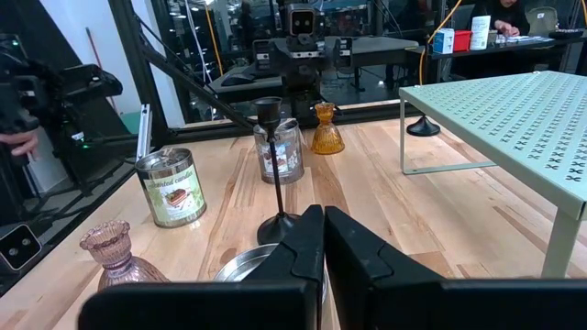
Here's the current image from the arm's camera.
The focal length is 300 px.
**Between the spot at pixel (499, 171) and the spot at pixel (147, 80), what's closest to the camera?
a: the spot at pixel (147, 80) b: the spot at pixel (499, 171)**
b

**What's the camera depth reading for the spot at pixel (470, 16)?
a: 135.2 in b: 92.0 in**
b

**which is deeper the spot at pixel (100, 25) or the spot at pixel (489, 102)
a: the spot at pixel (100, 25) b: the spot at pixel (489, 102)**
a

**Report the depth value at the spot at pixel (540, 187).
a: 14.9 in b: 7.2 in**
b

**What's the camera depth reading for the spot at pixel (81, 16)?
a: 284.2 in b: 112.1 in c: 178.5 in**
b

**I want to know how far the spot at pixel (489, 102) is from the spot at pixel (147, 80).
a: 39.6 in b: 27.5 in**
b

